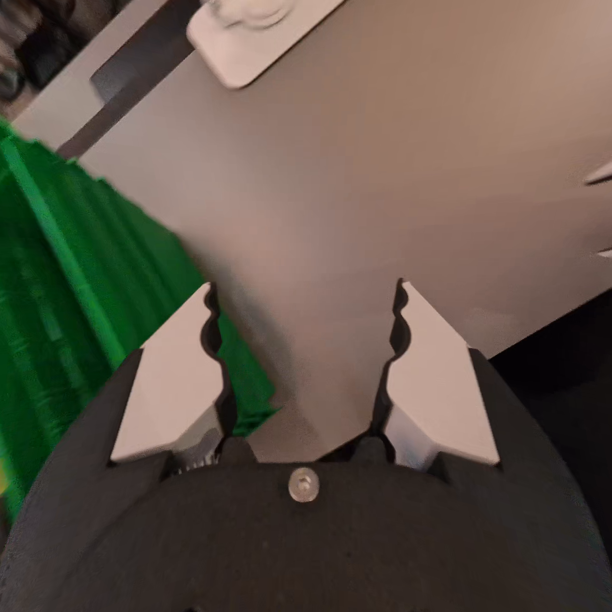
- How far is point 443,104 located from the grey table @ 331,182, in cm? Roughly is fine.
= 15
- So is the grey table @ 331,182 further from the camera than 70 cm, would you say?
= No.
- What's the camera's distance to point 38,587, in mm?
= 41
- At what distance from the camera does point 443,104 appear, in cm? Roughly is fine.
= 29
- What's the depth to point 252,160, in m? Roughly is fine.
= 0.34
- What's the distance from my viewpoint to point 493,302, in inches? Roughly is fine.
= 10
